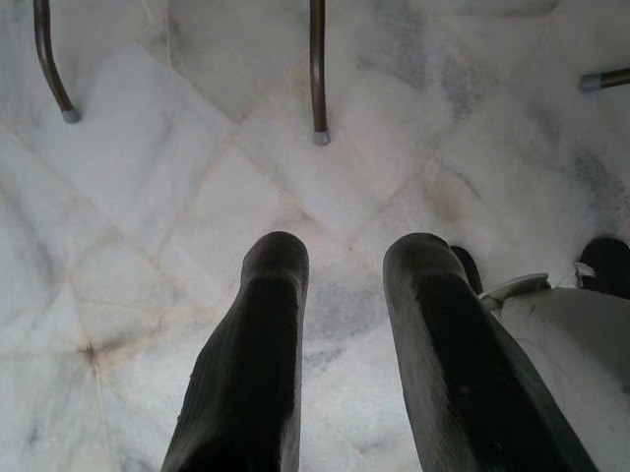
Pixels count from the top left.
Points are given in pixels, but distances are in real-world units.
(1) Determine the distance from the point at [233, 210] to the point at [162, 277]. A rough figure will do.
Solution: 170 millimeters
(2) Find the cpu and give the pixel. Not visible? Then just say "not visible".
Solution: not visible
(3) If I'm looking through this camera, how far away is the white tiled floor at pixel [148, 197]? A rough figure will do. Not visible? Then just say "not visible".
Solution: 676 millimeters
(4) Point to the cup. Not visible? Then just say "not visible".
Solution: not visible
